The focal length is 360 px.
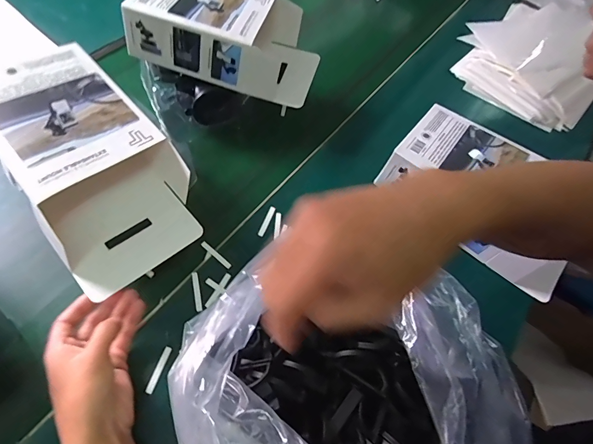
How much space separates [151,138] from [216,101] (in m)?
0.193

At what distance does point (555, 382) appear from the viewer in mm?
769

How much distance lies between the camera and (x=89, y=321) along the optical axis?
348 millimetres

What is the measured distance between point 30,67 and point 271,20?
0.337 m

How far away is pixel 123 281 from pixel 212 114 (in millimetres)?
288

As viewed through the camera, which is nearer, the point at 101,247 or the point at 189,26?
the point at 101,247

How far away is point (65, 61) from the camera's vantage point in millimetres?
376

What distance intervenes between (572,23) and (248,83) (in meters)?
0.879

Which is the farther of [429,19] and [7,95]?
[429,19]

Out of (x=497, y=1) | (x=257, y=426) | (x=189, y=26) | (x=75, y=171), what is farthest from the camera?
(x=497, y=1)

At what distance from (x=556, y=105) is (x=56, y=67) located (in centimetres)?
76.2

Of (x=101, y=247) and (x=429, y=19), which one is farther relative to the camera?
(x=429, y=19)

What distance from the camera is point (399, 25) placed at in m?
1.002

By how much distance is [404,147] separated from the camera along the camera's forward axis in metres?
0.476

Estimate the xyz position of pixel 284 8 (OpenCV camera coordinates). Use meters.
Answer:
(-0.018, -0.313, 0.533)

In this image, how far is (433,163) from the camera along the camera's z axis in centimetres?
46.9

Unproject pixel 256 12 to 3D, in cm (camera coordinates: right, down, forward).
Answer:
(-5.6, -28.8, 49.6)

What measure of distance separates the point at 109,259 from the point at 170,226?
69mm

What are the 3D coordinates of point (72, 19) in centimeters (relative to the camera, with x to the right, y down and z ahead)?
(-41.0, -37.3, 63.5)

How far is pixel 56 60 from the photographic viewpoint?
1.225 ft

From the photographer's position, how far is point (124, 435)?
0.957 feet

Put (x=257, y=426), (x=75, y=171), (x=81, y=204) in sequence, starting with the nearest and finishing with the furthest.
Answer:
(x=257, y=426), (x=75, y=171), (x=81, y=204)

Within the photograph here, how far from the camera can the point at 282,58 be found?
1.814 ft
